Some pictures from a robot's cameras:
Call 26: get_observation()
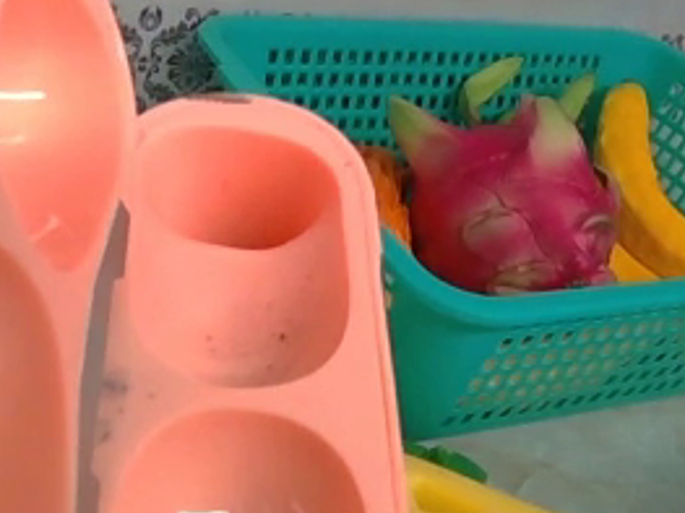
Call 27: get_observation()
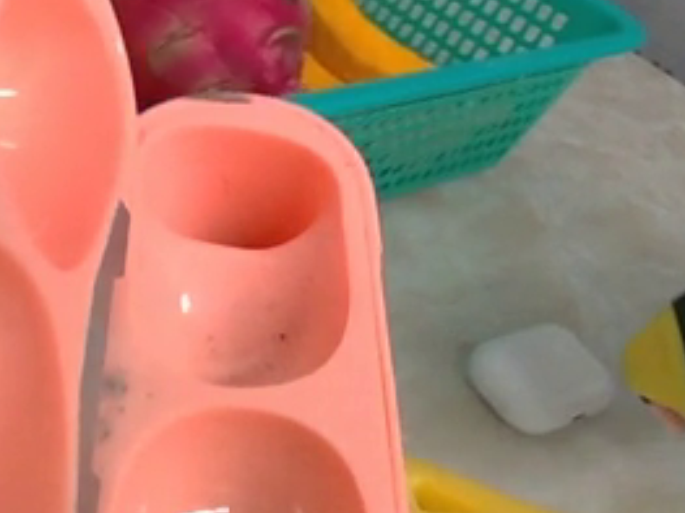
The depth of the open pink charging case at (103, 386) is 70 millimeters.
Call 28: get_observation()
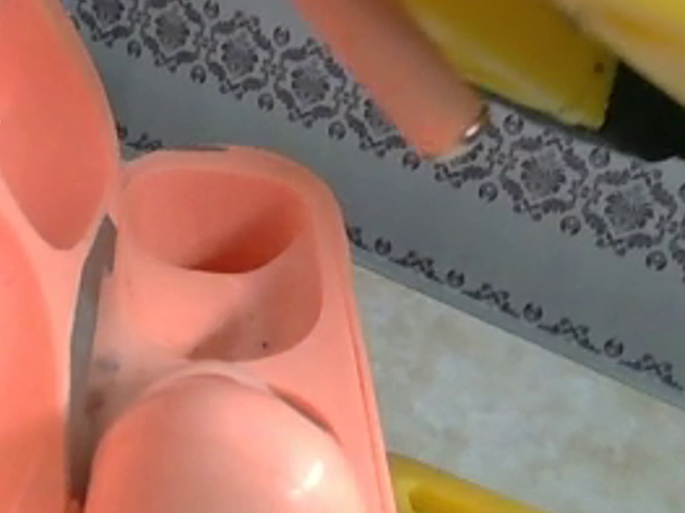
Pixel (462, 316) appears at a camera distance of 694 millimeters.
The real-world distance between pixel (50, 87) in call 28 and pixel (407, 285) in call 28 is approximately 689 millimeters.
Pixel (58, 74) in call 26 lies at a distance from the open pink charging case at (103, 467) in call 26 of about 32 millimeters.
